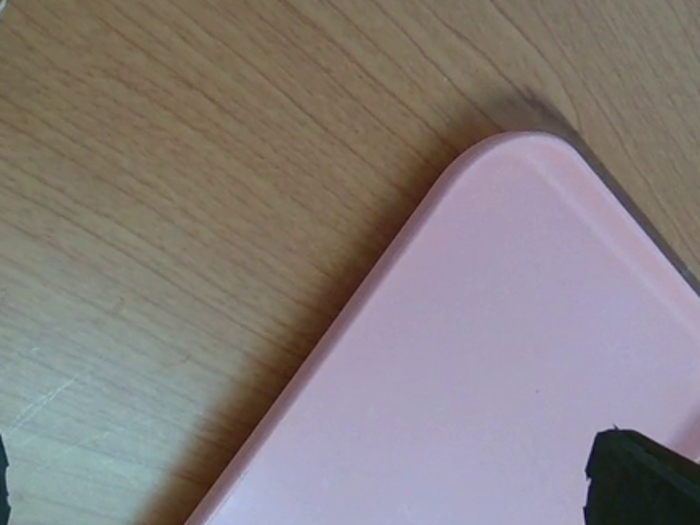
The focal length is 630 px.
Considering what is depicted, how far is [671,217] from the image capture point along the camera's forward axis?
0.26 meters

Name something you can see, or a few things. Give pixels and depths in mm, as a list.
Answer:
- wooden table [106, 95]: 144 mm
- pink tray [556, 336]: 250 mm

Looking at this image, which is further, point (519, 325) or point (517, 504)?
point (517, 504)

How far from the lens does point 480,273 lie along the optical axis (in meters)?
0.22

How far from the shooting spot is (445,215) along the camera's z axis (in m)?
0.20

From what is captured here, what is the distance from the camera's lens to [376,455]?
0.747 feet

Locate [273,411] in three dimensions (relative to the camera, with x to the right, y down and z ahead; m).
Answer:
(-0.024, 0.046, 0.194)

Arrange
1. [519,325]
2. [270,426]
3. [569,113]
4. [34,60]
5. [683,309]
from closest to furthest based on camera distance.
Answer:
[34,60] < [270,426] < [569,113] < [519,325] < [683,309]

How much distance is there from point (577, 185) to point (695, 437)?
6.80 inches

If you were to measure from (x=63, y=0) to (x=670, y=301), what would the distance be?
0.25 metres

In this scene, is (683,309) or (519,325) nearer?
(519,325)

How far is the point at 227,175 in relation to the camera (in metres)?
0.17

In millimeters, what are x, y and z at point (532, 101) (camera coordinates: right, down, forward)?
(58, -52, 206)

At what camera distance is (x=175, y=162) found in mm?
158

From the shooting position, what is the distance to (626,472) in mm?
88

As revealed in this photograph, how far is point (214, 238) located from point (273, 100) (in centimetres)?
4.1

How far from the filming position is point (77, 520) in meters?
0.18

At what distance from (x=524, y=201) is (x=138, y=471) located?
15.0cm
